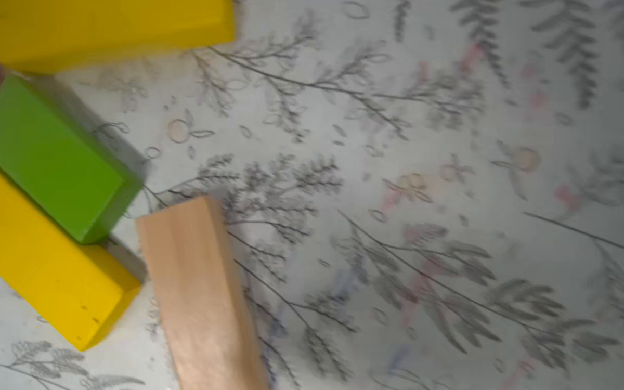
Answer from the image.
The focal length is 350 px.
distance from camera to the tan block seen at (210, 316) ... 5 in
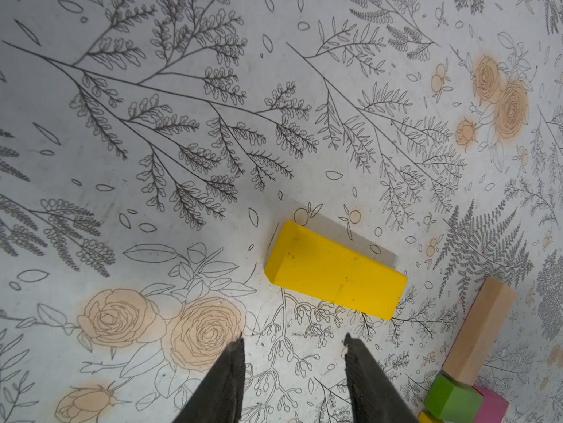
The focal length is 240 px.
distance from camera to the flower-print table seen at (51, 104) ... 4 in
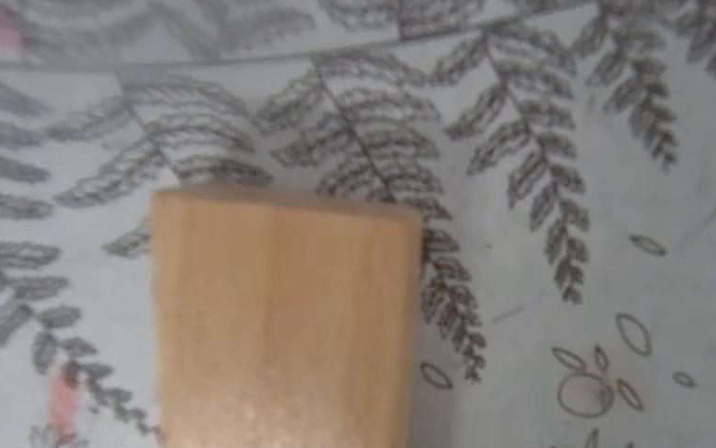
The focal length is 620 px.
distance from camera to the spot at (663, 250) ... 3 in
